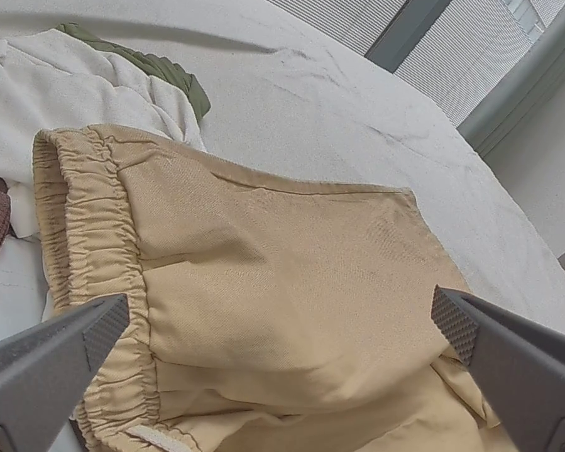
Depth estimate for point column 183, row 161, please. 0.174 meters
Check whether point column 329, row 17 lies at a greater depth than point column 216, row 259. (yes/no) yes
In the actual world, point column 385, row 16 is how far from point column 183, row 232? 1.527 meters
From where this photo was taken, how far away is point column 385, row 16? 1.229 meters
What's farther from the viewpoint: point column 87, row 328 or point column 39, row 226? point column 39, row 226
Between point column 39, row 226 and point column 216, row 259, what's the distance? 0.083 meters
How far into the scene is point column 183, row 232, counting from the camera? 0.139 meters
